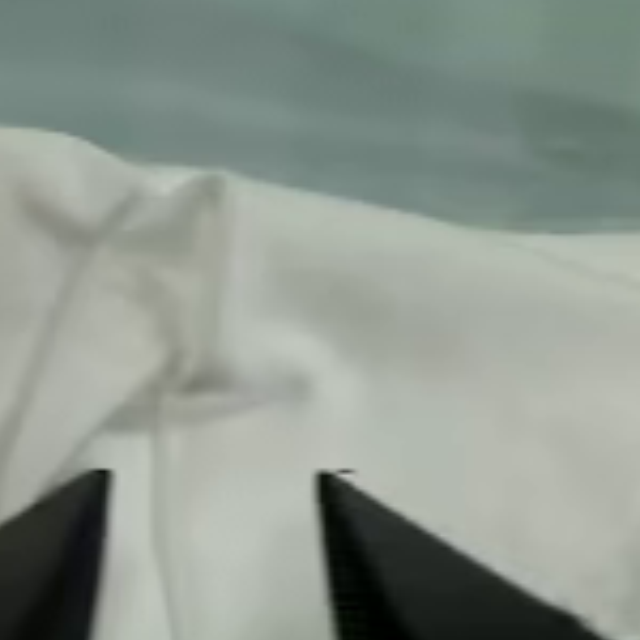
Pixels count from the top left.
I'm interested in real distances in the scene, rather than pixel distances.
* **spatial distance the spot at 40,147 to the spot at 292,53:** 0.06 m.
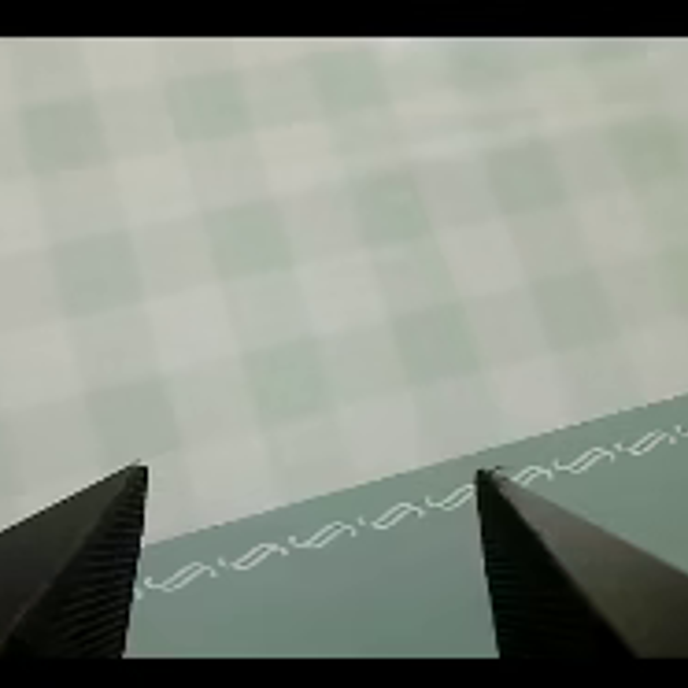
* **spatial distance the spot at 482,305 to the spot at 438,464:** 0.09 m.
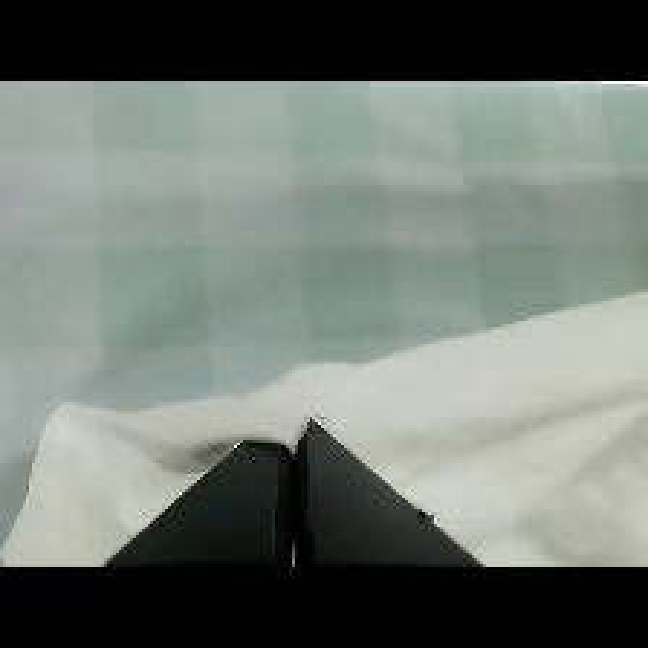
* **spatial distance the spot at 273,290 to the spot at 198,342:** 0.04 m.
